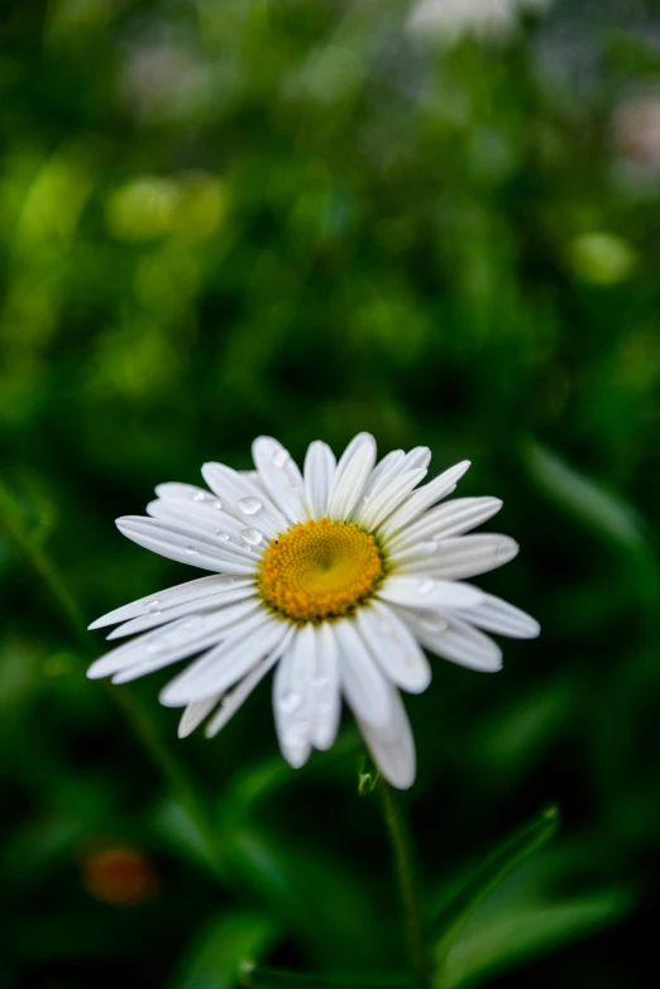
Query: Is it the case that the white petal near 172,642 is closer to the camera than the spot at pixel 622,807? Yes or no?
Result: Yes.
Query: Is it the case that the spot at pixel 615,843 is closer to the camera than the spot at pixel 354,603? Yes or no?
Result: No.
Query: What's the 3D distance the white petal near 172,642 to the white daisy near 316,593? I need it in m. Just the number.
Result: 0.022
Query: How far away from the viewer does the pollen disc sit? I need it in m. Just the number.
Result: 0.196
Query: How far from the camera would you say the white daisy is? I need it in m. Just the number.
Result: 0.191
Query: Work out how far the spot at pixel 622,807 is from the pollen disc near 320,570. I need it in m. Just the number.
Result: 0.130
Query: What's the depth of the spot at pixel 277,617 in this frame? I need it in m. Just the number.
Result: 0.192
